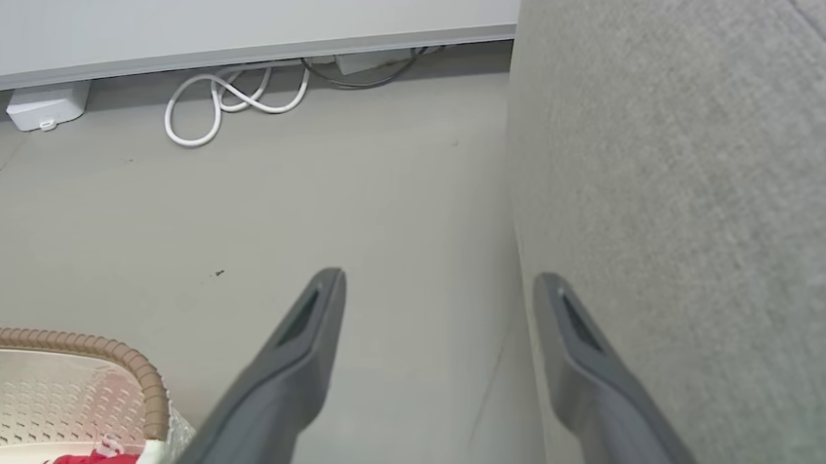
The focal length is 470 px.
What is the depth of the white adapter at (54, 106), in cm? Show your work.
Physical size ~ 10.3 cm
Edge pixels: (7, 113), (86, 102)
Apparent size = sqrt((86 - 7)**2 + (113 - 102)**2) = 80 px
Distance = focal length * physical size / apparent size = 470 * 10.3 / 80 = 60.5 cm
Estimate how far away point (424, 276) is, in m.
0.478
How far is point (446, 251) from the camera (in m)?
0.494
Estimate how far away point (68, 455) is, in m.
0.361
